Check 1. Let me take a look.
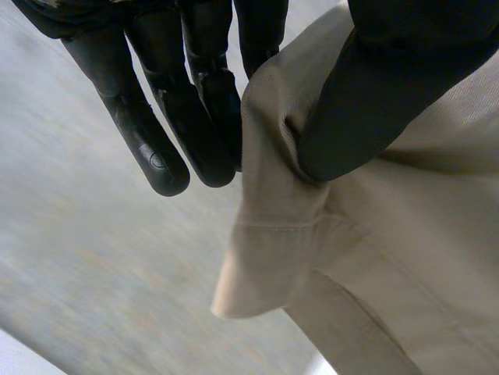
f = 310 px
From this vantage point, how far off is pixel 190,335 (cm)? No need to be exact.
73 cm.
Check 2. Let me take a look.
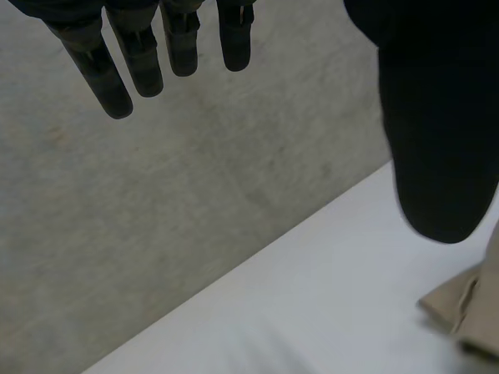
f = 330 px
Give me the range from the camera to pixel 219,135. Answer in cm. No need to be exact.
70 cm.
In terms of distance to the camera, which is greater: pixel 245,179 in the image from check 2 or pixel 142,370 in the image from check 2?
Pixel 245,179 in the image from check 2.
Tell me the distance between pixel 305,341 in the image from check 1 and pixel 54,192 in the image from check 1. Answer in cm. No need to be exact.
71 cm.
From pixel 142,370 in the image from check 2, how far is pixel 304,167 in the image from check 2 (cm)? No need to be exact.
51 cm.
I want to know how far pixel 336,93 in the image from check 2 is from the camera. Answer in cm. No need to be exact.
79 cm.
